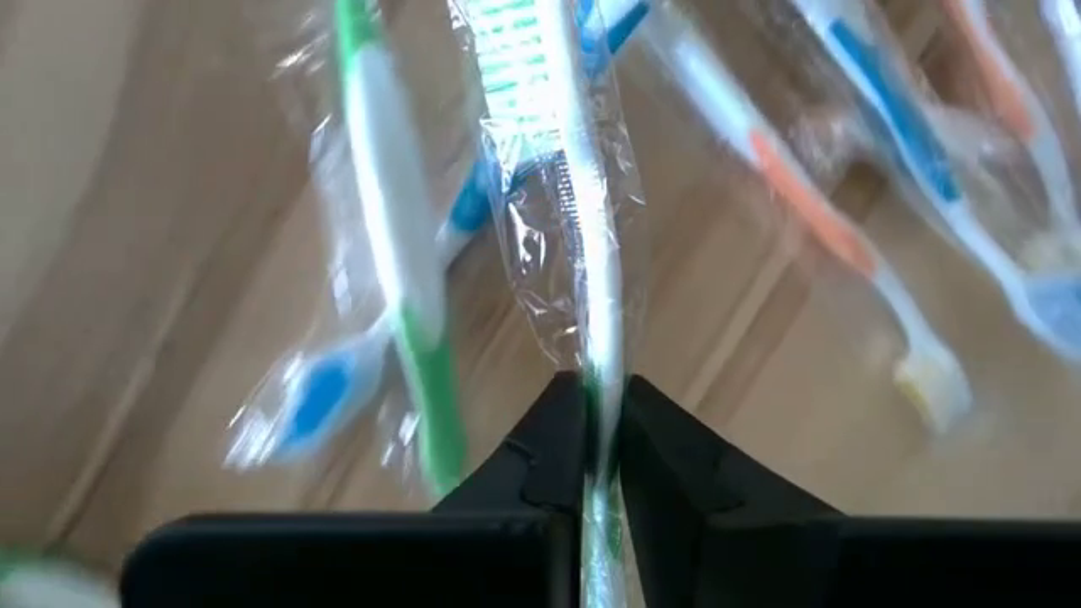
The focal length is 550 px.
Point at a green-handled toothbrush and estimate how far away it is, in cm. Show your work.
Location: (396, 200)
Edge pixels: (373, 251), (434, 238)
Apparent size = sqrt((434 - 373)^2 + (251 - 238)^2) = 62 px
Real size ≈ 1.3 cm
Distance = focal length * real size / apparent size = 550 * 1.3 / 62 = 11.5 cm
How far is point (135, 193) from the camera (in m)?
0.107
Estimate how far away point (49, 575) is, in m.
0.117
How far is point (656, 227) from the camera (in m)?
0.138
